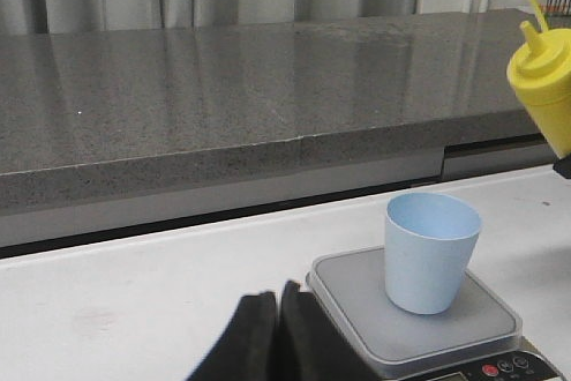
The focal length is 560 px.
will need to grip the cup @ x=428, y=288, how wide is it
Use cm.
Something like 6.7 cm.

What would a ruler say the cup @ x=428, y=288 is, lengthwise? Use cm.
Roughly 10.1 cm.

